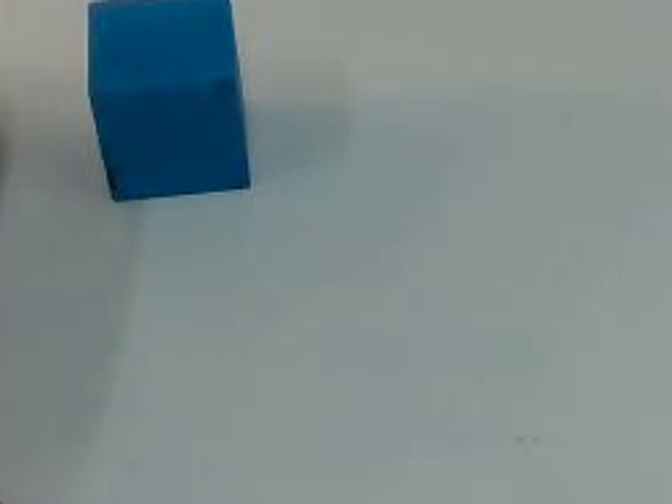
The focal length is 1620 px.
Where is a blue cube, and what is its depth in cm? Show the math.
Position in the image: (172, 89)
Edge pixels: (92, 103), (241, 89)
Size in the image = sqrt((241 - 92)^2 + (103 - 89)^2) = 150 px
Actual size: about 4.9 cm
Depth = focal length * actual size / size in the image = 1620 * 4.9 / 150 = 52.9 cm
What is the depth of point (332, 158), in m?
0.584
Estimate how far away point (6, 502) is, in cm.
48.7
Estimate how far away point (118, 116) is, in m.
0.543
